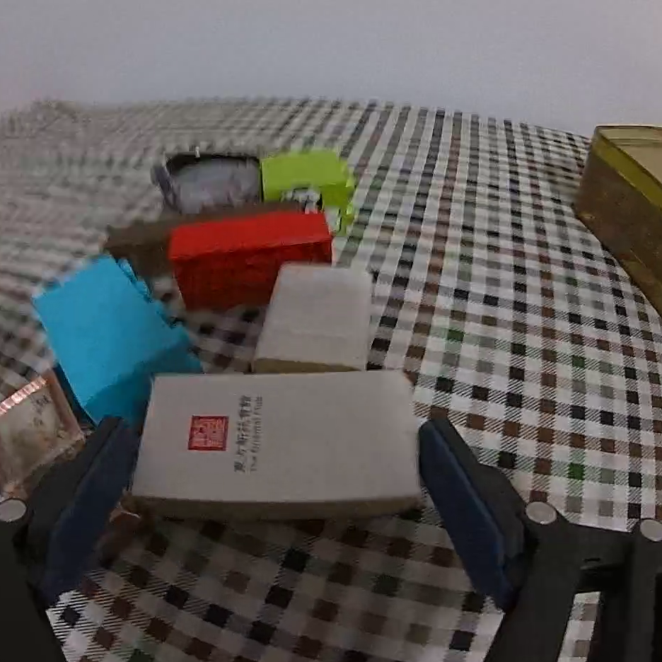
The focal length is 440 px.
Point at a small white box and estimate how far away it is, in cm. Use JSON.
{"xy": [313, 320], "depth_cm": 14.4}
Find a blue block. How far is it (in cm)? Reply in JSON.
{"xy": [109, 337], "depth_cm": 13.6}
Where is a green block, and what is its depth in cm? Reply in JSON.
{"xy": [304, 178], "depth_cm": 18.9}
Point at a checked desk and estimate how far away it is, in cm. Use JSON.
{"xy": [515, 312], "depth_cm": 16.2}
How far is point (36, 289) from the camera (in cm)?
20.6
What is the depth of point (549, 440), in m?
0.122
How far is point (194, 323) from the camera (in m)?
0.178
